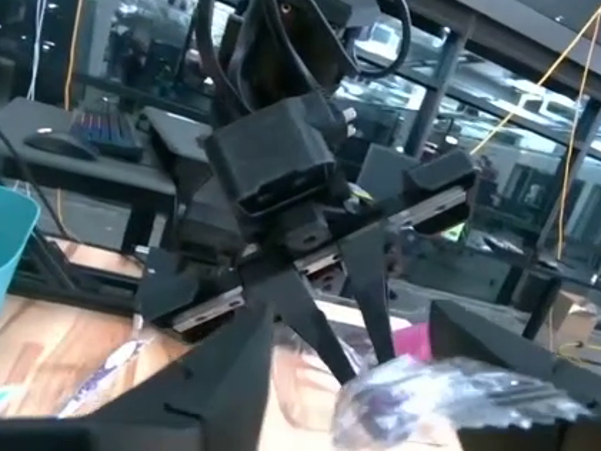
how far between the surface at <377, 173> and the surface at <329, 72>
Roughly is fine. Tell me briefly. Answer: Straight line: 3.0m.
What is the distance between the camera and the surface at <377, 173>? Roughly is fine. Tell me briefly. Answer: Roughly 3.2m.
Who's farther from the camera here, the surface at <548, 301> or the surface at <600, 171>? Answer in a sentence. Answer: My answer is the surface at <600, 171>.
What's the range from the camera to the surface at <159, 3>? Roughly is fine. Tell me briefly. Answer: Roughly 3.2m.
Taking depth into account, what's the distance between the surface at <256, 393> and the surface at <203, 311>? Roughly is fine. Tell me briefly. Answer: 0.2m or so.
Seen from the camera, which is farther off, the surface at <256, 393> or the surface at <203, 311>? Answer in a sentence. Answer: The surface at <203, 311> is deeper.
Measure the surface at <600, 171> to the surface at <548, 301>, straight line. Roughly is fine. Tell me briefly. Answer: Just about 1.8m.
